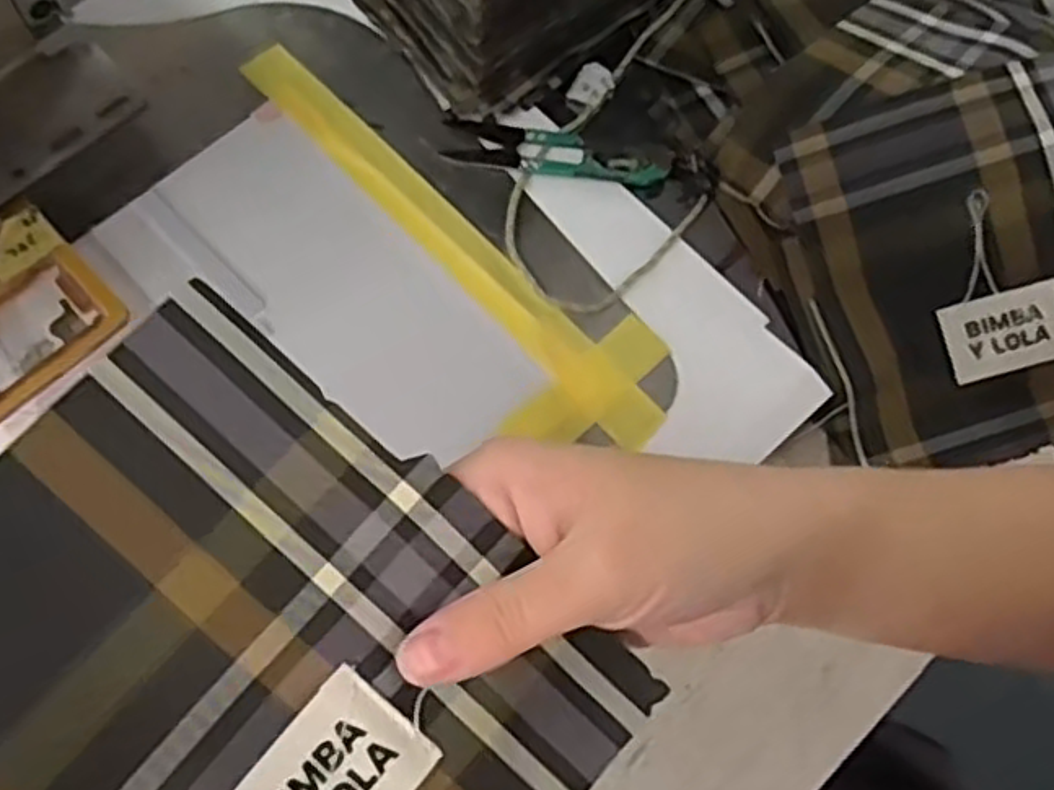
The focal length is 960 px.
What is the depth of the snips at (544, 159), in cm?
44.6
